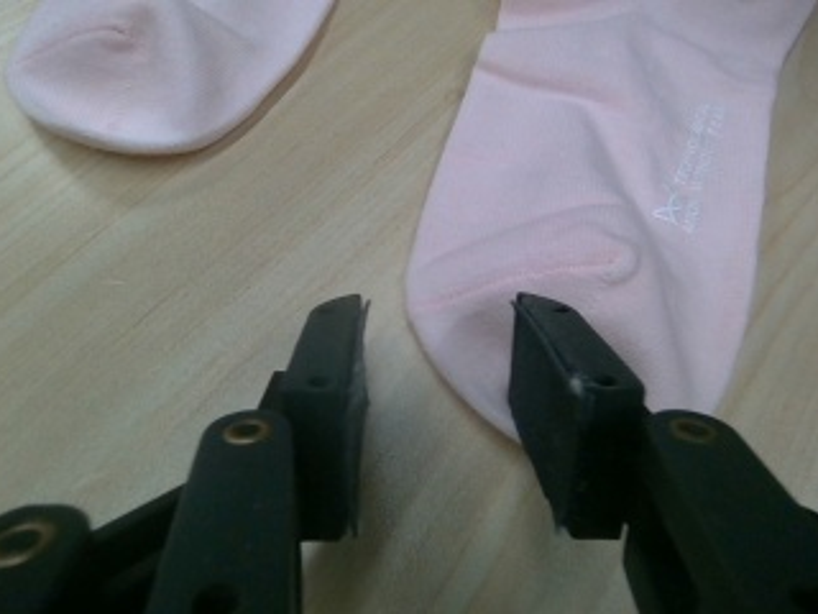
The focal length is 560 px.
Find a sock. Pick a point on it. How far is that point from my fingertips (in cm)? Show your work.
Where the fingertips would meet: at (433, 344), depth ≈ 11.4 cm
Sock: at (139, 75), depth ≈ 14.3 cm
Forward = object depth - fingertip depth = 14.3 - 11.4 = 2.9 cm
Right of the fingertips ≈ -7.4 cm
Down from the fingertips ≈ -6.8 cm
Distance = √(forward² + right² + down²) = √(2.9² + (-7.4)² + (-6.8)²) = 10.5 cm
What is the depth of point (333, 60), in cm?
15.9
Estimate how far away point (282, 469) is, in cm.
6.1
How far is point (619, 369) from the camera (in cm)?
7.7
